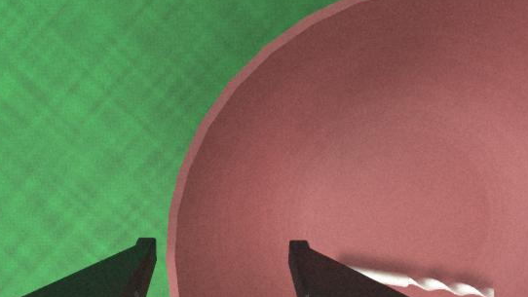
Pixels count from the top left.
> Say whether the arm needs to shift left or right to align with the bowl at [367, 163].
right
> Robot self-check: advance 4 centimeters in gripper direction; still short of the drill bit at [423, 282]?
No.
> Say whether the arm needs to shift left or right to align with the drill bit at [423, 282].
right
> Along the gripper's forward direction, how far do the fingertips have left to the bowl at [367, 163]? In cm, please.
3.8
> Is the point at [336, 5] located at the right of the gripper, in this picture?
Yes.
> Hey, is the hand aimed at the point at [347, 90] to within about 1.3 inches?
No.
